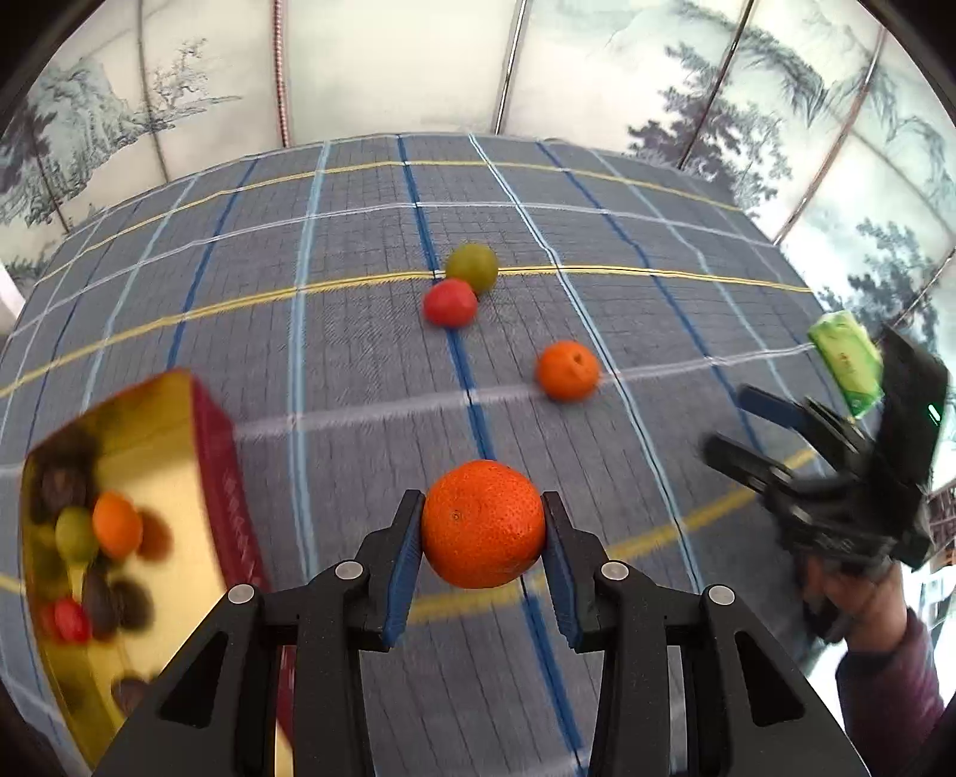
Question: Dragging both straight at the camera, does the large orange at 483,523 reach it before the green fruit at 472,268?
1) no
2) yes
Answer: 2)

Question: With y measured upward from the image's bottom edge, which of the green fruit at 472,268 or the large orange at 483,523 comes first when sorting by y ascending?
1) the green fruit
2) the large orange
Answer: 2)

